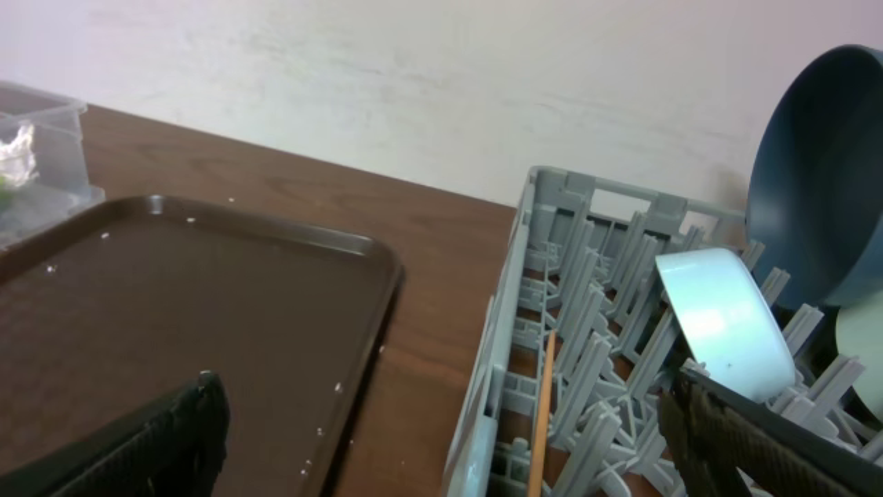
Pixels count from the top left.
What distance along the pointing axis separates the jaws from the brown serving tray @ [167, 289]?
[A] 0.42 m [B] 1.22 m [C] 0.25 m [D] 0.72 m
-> [C] 0.25 m
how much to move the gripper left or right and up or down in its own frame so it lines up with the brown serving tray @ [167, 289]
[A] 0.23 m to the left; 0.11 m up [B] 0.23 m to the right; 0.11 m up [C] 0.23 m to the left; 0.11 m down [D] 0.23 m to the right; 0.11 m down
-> [C] 0.23 m to the left; 0.11 m down
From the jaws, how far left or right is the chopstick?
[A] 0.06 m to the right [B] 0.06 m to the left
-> [A] 0.06 m to the right
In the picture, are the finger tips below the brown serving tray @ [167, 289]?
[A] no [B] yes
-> [B] yes
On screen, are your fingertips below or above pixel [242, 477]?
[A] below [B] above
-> [B] above
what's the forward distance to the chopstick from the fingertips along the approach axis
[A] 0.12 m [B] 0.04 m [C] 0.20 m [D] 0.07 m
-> [A] 0.12 m
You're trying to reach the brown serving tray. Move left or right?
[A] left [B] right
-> [A] left
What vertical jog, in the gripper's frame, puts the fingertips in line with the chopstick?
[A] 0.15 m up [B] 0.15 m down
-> [B] 0.15 m down
